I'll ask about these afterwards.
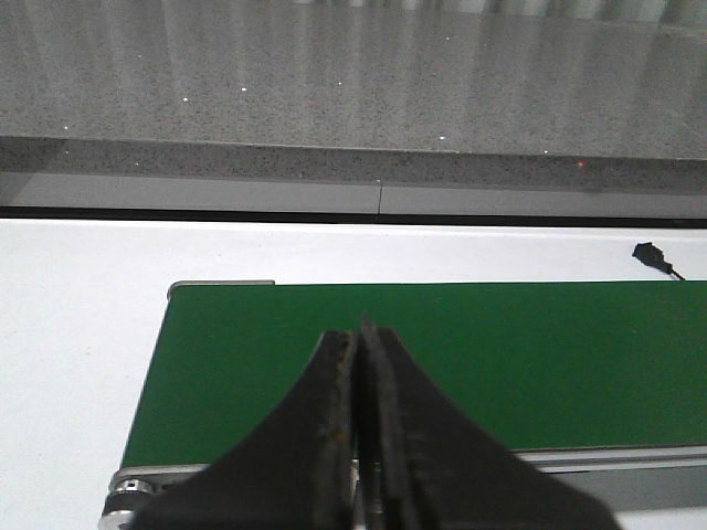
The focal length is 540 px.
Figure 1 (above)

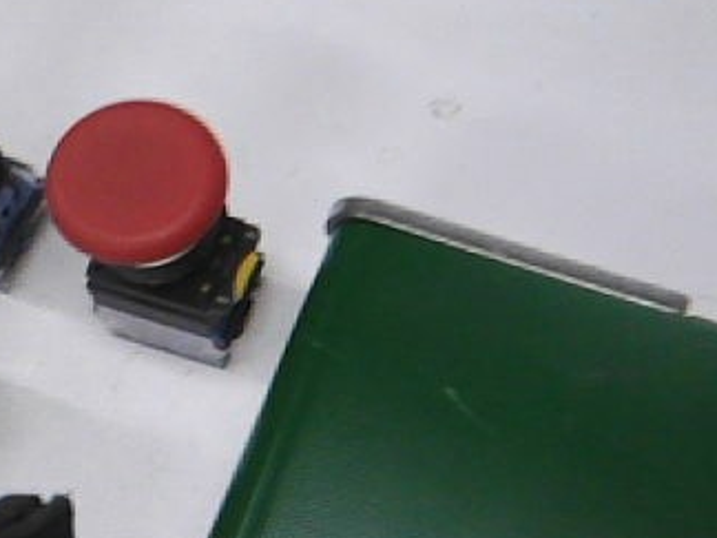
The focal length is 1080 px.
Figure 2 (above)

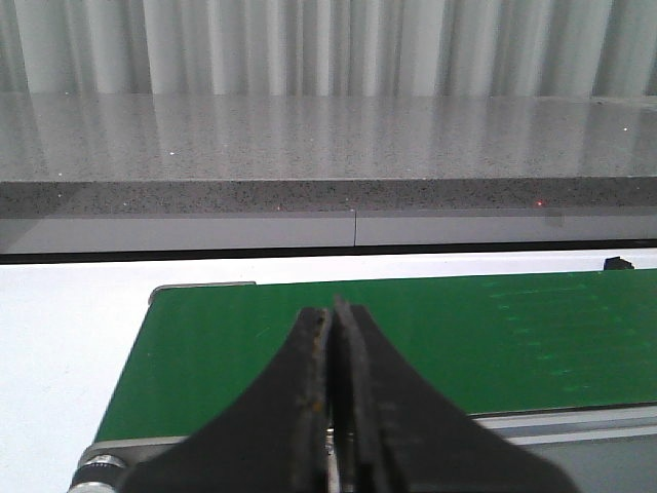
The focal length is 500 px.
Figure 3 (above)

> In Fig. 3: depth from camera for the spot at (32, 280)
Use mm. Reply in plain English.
The spot at (32, 280) sits 535 mm from the camera.
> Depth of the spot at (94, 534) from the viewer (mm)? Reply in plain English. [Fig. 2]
The spot at (94, 534) is at a depth of 279 mm.
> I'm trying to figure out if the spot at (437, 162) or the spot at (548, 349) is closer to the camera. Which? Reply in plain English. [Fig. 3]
In the comparison between the spot at (437, 162) and the spot at (548, 349), the closer to the camera is the spot at (548, 349).
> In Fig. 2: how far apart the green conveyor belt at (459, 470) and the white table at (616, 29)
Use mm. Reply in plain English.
The Euclidean distance from the green conveyor belt at (459, 470) to the white table at (616, 29) measures 179 mm.
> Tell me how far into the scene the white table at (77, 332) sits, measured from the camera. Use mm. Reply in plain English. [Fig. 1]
The z-distance from the camera to the white table at (77, 332) is 457 mm.
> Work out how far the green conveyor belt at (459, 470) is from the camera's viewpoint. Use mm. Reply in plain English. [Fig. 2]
The estimated depth of the green conveyor belt at (459, 470) from the camera is 214 mm.
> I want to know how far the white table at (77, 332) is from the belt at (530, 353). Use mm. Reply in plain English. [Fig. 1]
From the white table at (77, 332) to the belt at (530, 353) it is 362 mm.
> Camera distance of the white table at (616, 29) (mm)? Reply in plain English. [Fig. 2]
The camera is separated from the white table at (616, 29) by 337 mm.
